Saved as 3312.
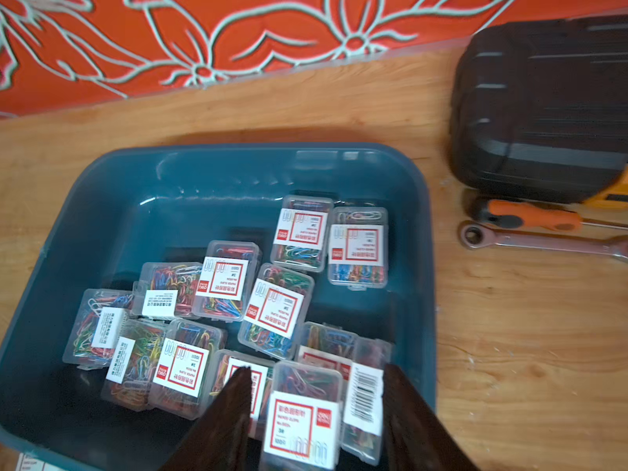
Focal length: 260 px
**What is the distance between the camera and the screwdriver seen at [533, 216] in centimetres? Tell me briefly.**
It's 22.3 cm away.

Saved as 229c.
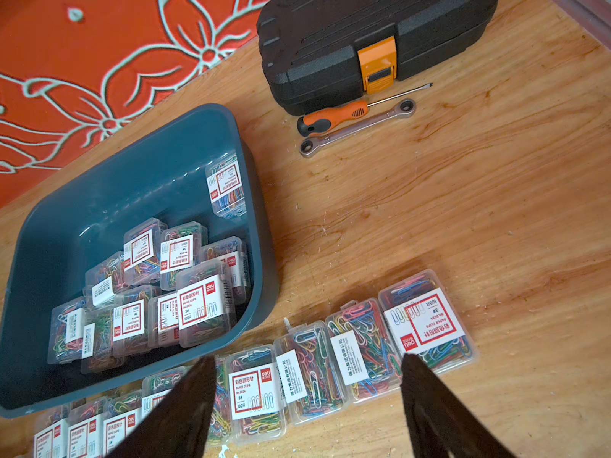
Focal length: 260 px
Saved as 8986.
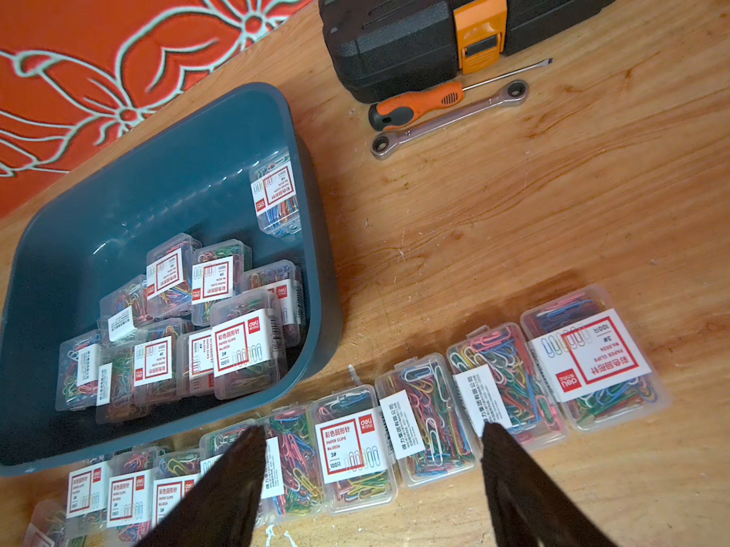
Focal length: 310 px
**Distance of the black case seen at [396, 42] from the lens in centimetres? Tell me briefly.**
It's 23.7 cm away.

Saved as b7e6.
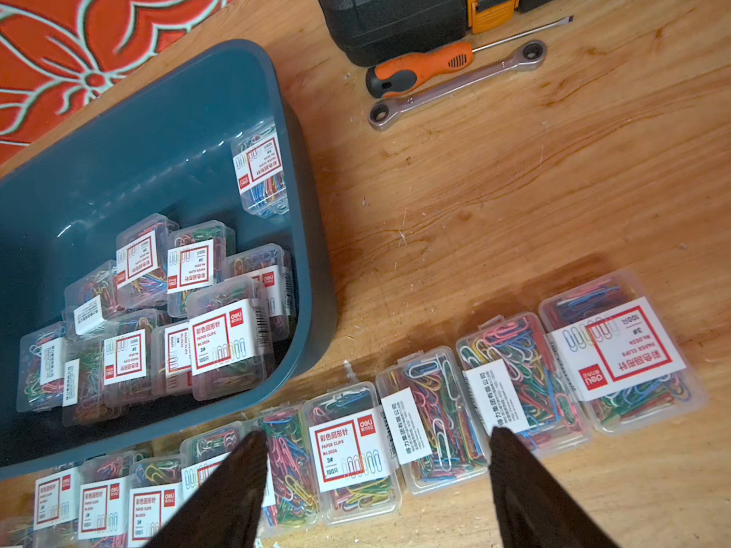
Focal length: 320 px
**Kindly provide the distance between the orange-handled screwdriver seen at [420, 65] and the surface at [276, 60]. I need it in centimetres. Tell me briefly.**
Looks like 16.8 cm.

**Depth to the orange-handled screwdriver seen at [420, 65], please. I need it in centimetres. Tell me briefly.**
The orange-handled screwdriver seen at [420, 65] sits about 24.3 cm away.

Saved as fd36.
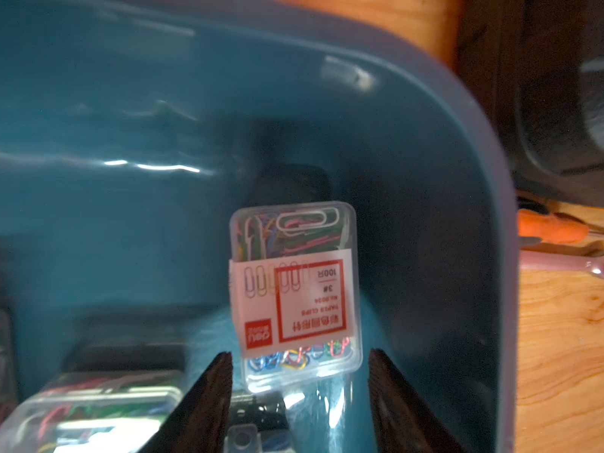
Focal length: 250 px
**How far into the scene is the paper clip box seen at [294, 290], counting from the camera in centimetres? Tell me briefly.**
Close to 10.1 cm.

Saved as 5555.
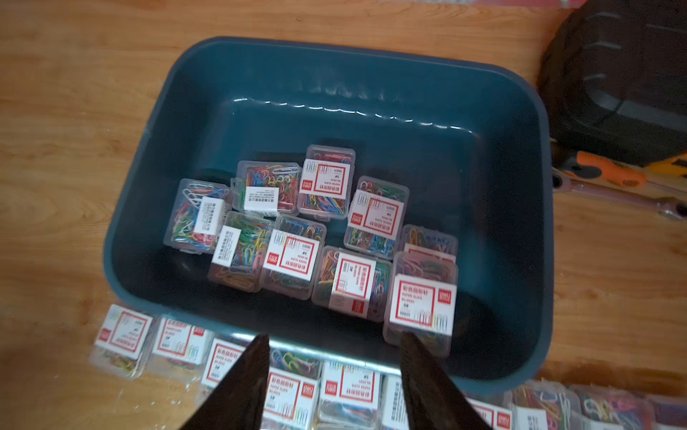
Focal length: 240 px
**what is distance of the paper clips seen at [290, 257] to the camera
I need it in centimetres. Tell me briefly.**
Roughly 23.0 cm.

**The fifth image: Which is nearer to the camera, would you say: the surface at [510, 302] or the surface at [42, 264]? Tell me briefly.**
Closer: the surface at [510, 302]

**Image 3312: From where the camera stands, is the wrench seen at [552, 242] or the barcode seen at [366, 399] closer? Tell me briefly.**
That's the barcode.

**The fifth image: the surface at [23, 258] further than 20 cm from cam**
no

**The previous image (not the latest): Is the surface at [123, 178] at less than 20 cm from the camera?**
yes

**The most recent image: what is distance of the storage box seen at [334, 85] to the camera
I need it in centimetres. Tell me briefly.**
About 26.4 cm from the camera.

